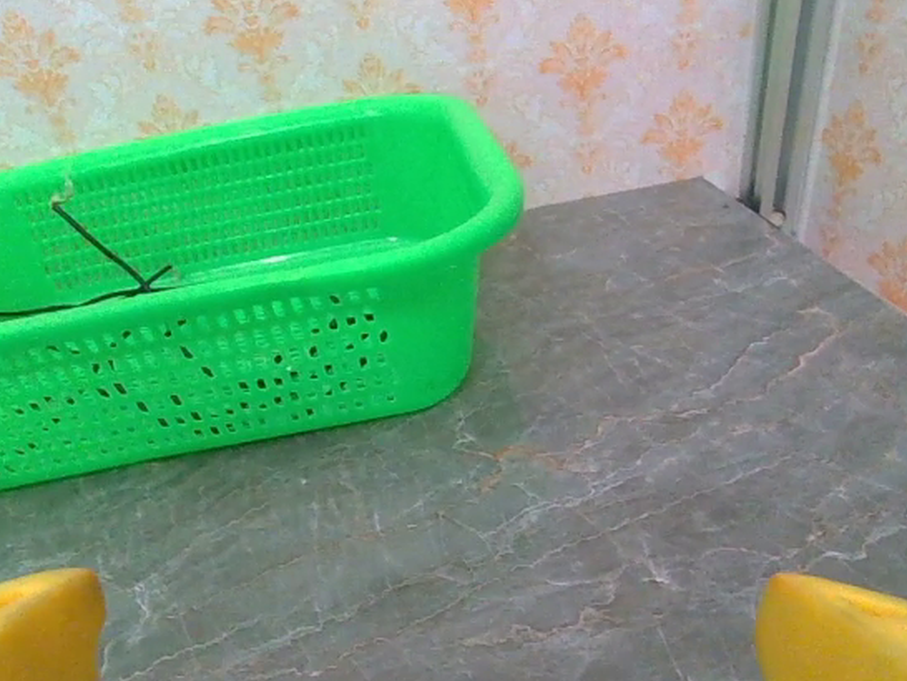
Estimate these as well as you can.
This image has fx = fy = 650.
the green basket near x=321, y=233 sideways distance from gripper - Left by 78 millimeters
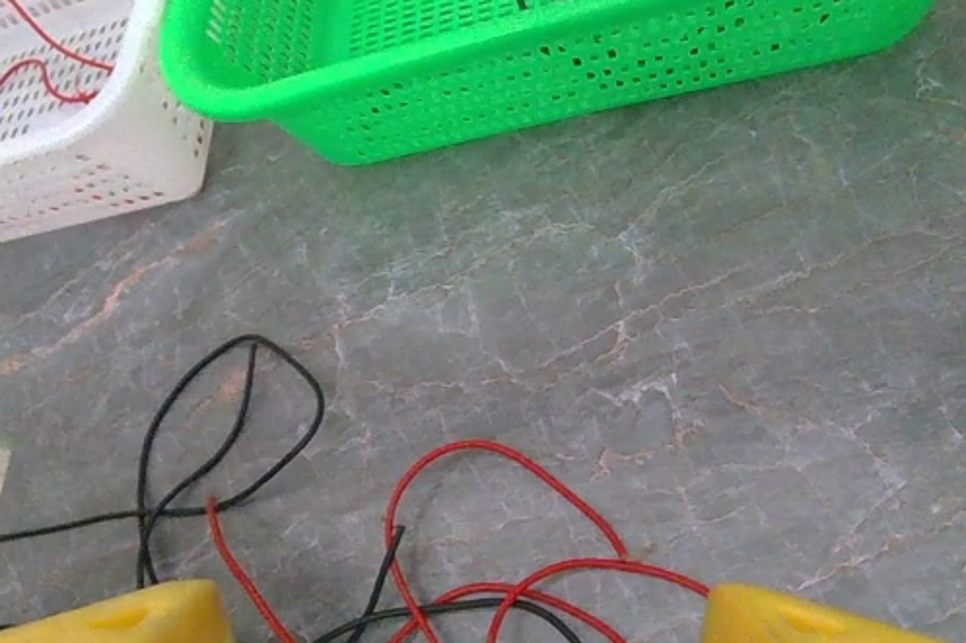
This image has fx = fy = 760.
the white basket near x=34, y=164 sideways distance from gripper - Left by 211 millimeters
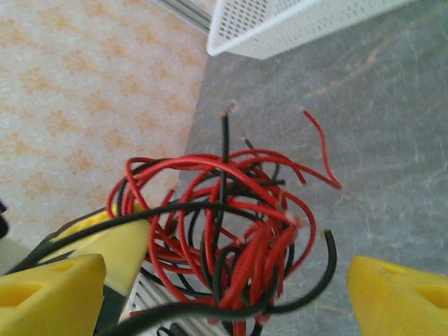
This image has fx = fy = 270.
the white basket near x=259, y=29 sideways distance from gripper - Right by 44 millimeters
